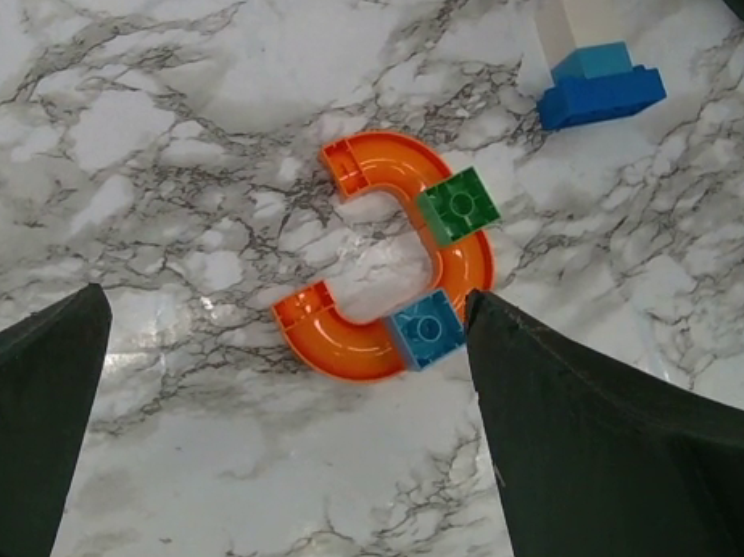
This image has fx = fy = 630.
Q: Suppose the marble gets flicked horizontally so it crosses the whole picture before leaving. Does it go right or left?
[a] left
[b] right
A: b
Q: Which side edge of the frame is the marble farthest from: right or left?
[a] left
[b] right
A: b
